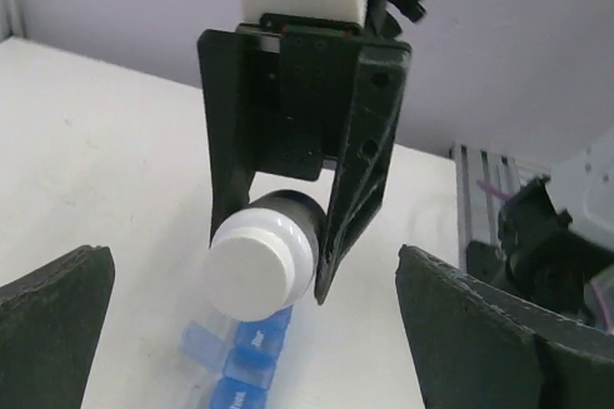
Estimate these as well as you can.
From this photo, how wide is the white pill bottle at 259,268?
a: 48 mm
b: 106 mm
a
